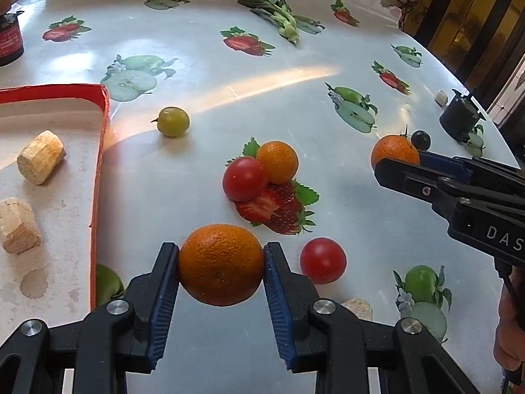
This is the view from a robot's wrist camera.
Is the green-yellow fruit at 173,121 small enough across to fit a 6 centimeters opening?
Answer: Yes
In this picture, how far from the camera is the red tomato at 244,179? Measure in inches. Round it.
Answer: 8 inches
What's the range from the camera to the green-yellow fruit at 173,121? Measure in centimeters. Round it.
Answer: 24 centimeters
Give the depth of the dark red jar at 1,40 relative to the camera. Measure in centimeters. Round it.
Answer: 26 centimeters
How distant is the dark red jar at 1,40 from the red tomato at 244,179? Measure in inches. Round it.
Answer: 13 inches
